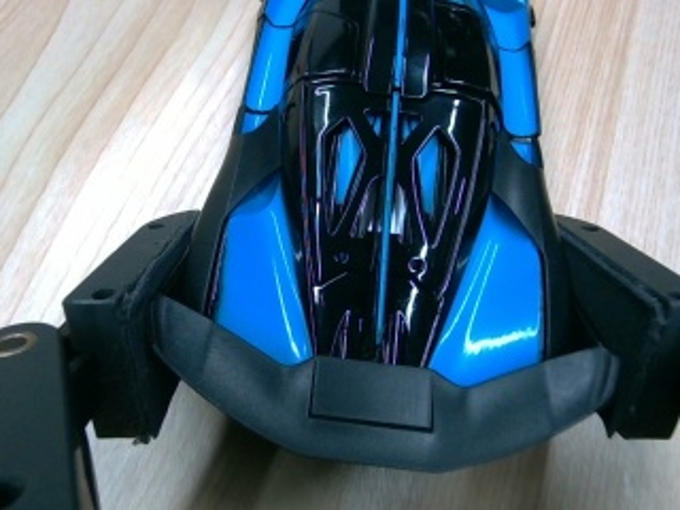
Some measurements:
Prompt: is point (489, 41) nearer to camera compared to point (109, 103)
Response: yes

Prompt: i need the depth for the car at (383, 202)
Answer in millimeters.
Response: 79 millimeters

Prompt: the depth at point (644, 266), in millimeters?
Response: 72 millimeters

Prompt: Calculate the distance from point (644, 266) to the car at (383, 202). Answer in millimeters.
Response: 42 millimeters

Prompt: i need the depth for point (423, 211)
Answer in millimeters.
Response: 79 millimeters

Prompt: If I'm looking through this camera, how far away is point (298, 224), in millimeters?
Response: 79 millimeters

Prompt: closer to camera: point (200, 251) or point (7, 198)?
Response: point (200, 251)

